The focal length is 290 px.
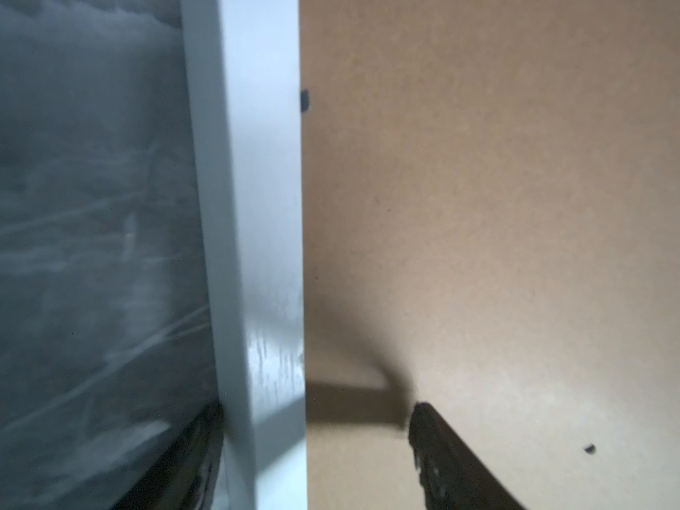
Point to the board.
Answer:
[264, 221]

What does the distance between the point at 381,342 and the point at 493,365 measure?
3.9 centimetres

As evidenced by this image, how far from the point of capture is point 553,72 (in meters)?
0.086

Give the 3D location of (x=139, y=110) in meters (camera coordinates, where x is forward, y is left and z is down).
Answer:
(0.065, 0.048, -0.032)

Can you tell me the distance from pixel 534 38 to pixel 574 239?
58 mm

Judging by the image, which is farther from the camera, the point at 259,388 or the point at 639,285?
the point at 639,285

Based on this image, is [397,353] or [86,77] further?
[397,353]

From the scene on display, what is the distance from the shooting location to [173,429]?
0.271 feet

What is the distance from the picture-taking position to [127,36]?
0.201 ft

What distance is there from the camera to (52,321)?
0.199 ft

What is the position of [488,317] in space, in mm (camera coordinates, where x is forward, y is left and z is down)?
(95, -48, 19)

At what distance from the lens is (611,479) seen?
120mm

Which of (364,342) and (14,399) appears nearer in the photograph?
(14,399)

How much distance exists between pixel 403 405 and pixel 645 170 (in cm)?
10.6

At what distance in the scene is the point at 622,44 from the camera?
0.088m

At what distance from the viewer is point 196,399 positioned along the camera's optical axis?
0.086 metres

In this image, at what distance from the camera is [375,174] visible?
83mm

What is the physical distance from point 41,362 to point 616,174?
6.57 inches
